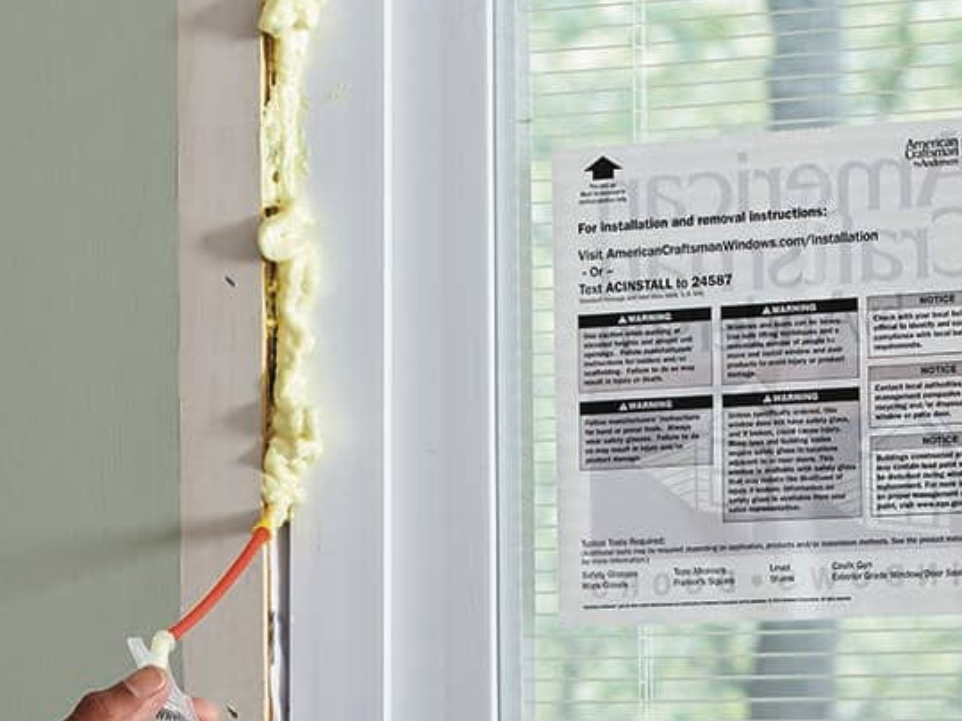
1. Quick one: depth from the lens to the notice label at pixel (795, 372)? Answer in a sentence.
From the viewpoint of this photo, the notice label at pixel (795, 372) is 1.67 meters away.
